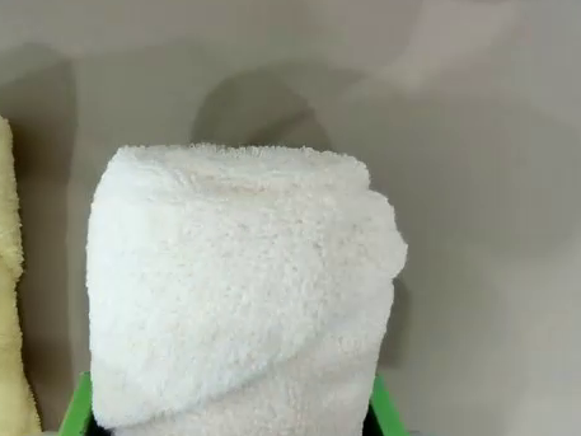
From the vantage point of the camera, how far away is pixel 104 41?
5.54 inches

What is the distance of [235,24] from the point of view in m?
0.133

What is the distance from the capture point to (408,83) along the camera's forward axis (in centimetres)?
12.9

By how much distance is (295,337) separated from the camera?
8.6 centimetres

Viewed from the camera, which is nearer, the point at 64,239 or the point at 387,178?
the point at 387,178

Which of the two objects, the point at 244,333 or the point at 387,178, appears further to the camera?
the point at 387,178

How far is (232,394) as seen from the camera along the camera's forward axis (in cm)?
8.8

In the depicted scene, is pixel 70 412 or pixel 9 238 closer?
pixel 70 412

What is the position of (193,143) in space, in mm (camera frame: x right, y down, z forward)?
(-30, -24, 144)

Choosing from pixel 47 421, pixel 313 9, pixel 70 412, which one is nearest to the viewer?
pixel 70 412

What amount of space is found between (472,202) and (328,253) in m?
0.068

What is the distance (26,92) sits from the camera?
0.150m

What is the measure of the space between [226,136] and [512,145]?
0.087 metres

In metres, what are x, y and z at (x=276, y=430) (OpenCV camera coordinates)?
(-0.002, 0.045, 0.092)

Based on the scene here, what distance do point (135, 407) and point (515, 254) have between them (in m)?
0.118

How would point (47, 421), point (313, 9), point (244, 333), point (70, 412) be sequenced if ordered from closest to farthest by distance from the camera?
point (244, 333), point (70, 412), point (313, 9), point (47, 421)

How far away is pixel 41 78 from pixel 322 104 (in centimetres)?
10.2

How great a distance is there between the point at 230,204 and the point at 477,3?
97 mm

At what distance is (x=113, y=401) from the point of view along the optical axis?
91mm

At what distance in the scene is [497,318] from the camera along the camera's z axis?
0.461 feet

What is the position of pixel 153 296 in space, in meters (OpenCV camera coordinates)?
(-0.026, 0.015, 0.084)

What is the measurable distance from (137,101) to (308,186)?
83 millimetres

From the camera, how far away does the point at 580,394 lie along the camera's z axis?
5.56 inches
